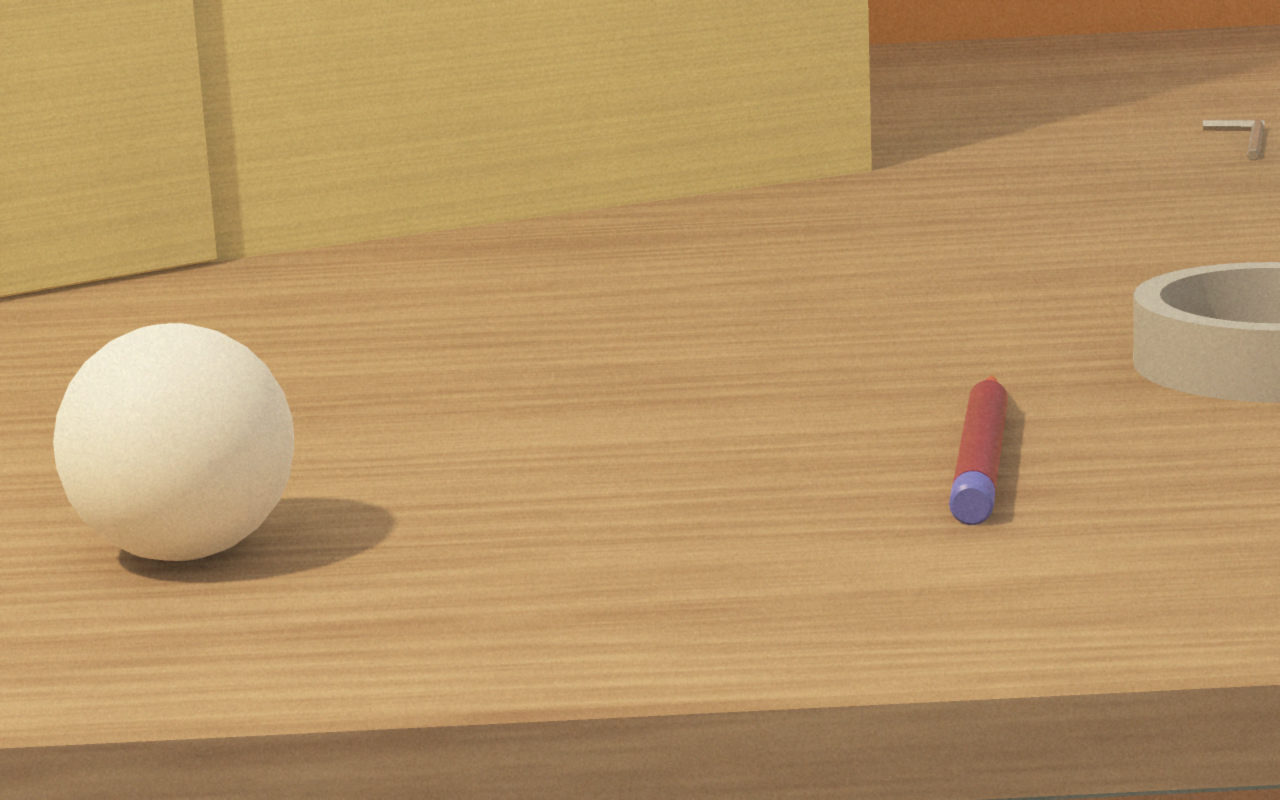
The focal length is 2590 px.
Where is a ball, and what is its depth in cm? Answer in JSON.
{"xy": [174, 442], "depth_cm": 69.8}
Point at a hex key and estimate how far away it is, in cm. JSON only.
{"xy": [1240, 126], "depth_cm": 127.3}
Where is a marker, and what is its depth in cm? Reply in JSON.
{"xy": [979, 453], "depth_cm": 75.6}
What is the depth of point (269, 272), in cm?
107.6
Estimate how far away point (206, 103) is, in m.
1.083
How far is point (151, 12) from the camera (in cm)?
105.4
